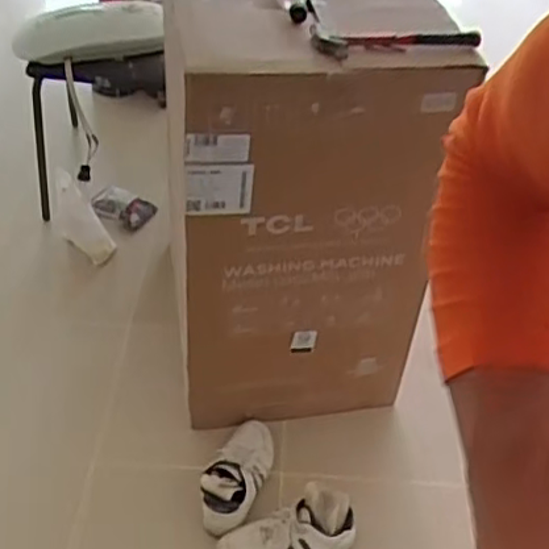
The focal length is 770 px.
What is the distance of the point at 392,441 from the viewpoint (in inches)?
71.79

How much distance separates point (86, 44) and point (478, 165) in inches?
72.24

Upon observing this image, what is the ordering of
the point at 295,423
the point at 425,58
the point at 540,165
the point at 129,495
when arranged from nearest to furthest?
1. the point at 540,165
2. the point at 425,58
3. the point at 129,495
4. the point at 295,423

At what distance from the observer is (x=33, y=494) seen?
1.874 meters

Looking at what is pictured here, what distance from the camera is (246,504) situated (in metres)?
1.647

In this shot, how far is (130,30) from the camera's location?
6.800ft

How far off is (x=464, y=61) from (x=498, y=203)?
1.021m

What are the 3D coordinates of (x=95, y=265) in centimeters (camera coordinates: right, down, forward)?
(-52.1, -2.7, 228.1)

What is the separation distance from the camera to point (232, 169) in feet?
4.416

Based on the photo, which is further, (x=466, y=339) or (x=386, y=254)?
(x=386, y=254)

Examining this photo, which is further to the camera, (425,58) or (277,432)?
(277,432)

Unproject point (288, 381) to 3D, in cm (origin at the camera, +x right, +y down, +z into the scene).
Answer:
(3.4, 24.8, 178.8)

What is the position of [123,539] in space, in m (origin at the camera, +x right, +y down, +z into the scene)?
(-0.322, 0.565, 1.659)

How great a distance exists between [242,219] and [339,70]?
330 millimetres

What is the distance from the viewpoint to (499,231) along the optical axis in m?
0.418

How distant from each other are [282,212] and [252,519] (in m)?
0.674

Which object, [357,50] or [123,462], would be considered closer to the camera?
[357,50]

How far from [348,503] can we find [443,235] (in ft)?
4.147

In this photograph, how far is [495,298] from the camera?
403 millimetres

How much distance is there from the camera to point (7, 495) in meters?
1.894

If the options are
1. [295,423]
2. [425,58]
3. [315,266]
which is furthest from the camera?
[295,423]

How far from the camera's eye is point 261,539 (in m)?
1.570

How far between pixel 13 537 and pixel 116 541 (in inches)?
11.49
